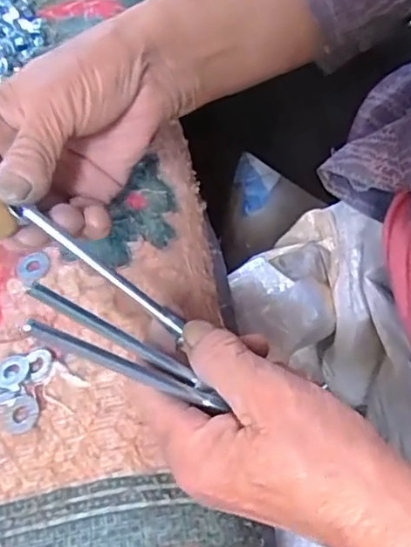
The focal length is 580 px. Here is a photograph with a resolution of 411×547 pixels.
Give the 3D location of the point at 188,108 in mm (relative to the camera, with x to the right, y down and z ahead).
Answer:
(-10, -92, 319)

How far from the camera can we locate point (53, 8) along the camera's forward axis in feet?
1.50

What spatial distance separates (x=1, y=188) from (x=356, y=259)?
32.2 cm

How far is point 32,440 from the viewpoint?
271 millimetres

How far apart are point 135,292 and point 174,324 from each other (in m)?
0.02

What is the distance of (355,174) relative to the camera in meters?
0.40

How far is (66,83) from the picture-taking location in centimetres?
26.5

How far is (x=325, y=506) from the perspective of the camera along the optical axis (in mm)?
206

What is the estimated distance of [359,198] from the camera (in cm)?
44.5

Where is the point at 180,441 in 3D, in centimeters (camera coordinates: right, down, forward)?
(-1.0, 6.5, 22.3)

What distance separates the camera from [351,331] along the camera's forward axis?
0.48 m

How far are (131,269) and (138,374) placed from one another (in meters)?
0.10

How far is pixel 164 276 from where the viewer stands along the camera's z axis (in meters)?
0.33

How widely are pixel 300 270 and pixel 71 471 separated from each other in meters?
0.25

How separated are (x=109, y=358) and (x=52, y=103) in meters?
0.12

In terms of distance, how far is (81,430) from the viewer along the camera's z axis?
0.27m

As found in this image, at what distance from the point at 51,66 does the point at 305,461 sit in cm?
20.8

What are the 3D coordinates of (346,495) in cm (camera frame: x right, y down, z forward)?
(5.0, 7.9, 20.5)
